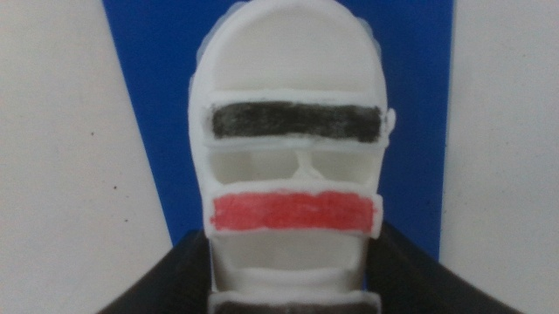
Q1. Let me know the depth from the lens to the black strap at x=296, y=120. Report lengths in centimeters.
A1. approximately 9.1 cm

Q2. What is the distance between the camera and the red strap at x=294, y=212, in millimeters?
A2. approximately 89 mm

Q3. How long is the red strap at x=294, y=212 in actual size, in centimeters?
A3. approximately 3.9 cm

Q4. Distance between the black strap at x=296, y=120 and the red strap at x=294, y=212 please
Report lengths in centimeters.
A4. approximately 2.1 cm

